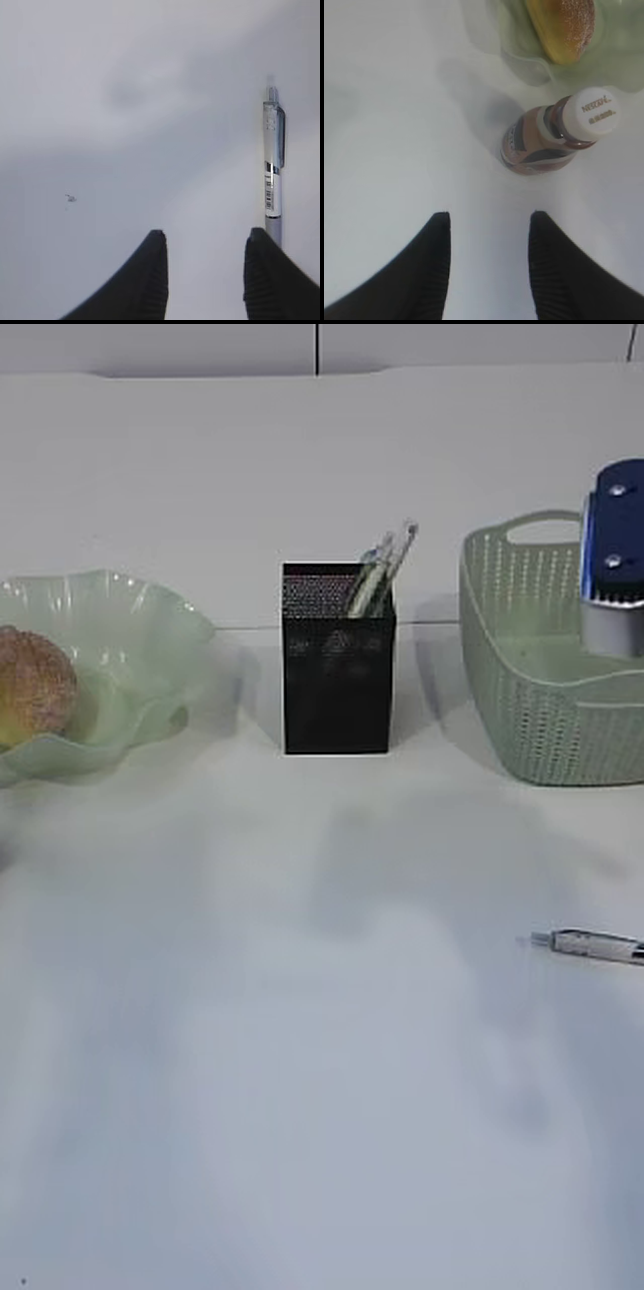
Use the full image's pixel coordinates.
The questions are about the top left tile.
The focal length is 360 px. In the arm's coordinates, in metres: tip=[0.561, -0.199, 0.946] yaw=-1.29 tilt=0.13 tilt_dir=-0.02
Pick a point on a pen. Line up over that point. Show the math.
Pen: pixel (273, 173)
Where the gripper would land: (192, 137)
Error right in the picture ~ 0.059 m
Error up in the picture ~ -0.024 m
Picture right, in the arm's axes = (cos(yaw), sin(yaw)) = (cos(-1.29), sin(-1.29)) = (0.277, -0.961)
Picture up, in the arm's axes = (-sin(yaw), cos(yaw)) = (0.961, 0.277)
Move = error right * picture right + error up * picture up = 0.059 * (0.277, -0.961) + (-0.024) * (0.961, 0.277) = (-0.007, -0.063) m
New position = tip + move = (0.561, -0.199) + (-0.007, -0.063) = (0.554, -0.262) m
Distance to move = sqrt((-0.007)**2 + (-0.063)**2) = 0.063 m
Lined up already (within 0.02 m)? 0.063 >= 0.02, so no
